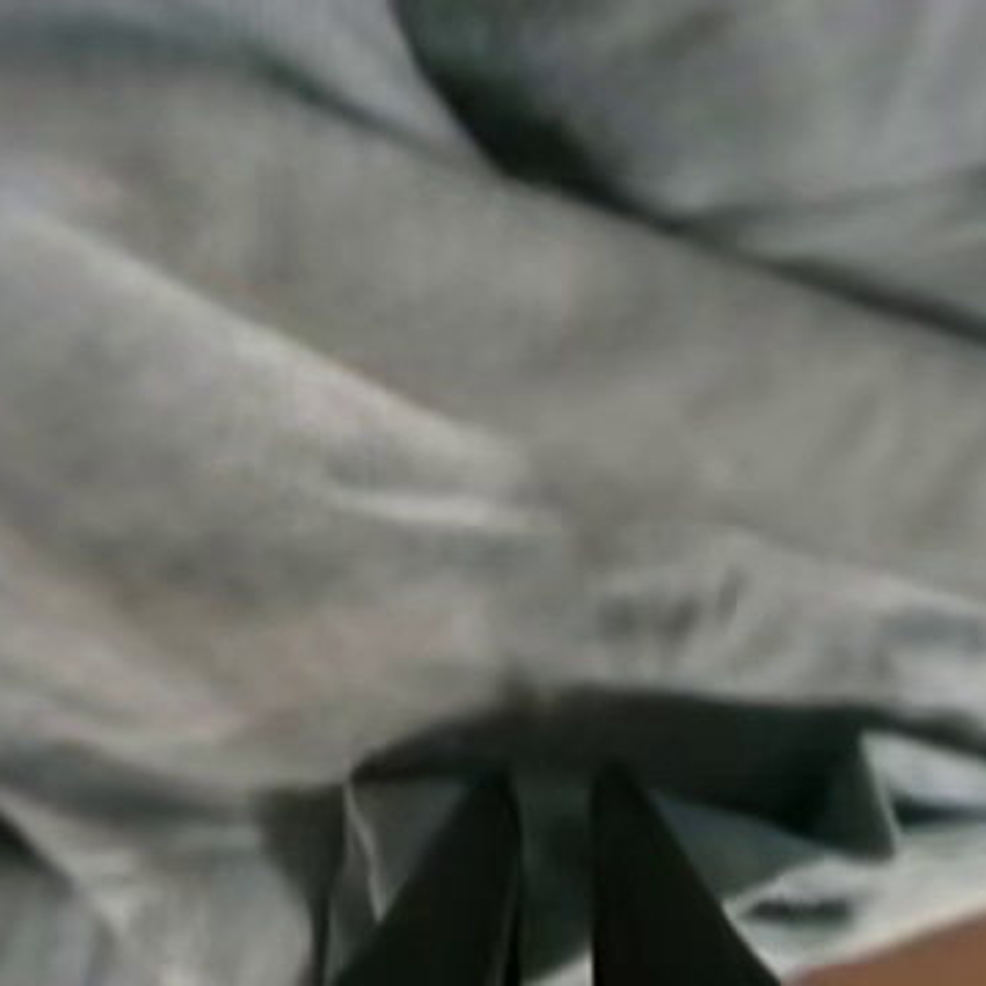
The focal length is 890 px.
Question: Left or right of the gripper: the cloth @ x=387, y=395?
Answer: left

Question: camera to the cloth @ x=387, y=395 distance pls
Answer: around 79 millimeters

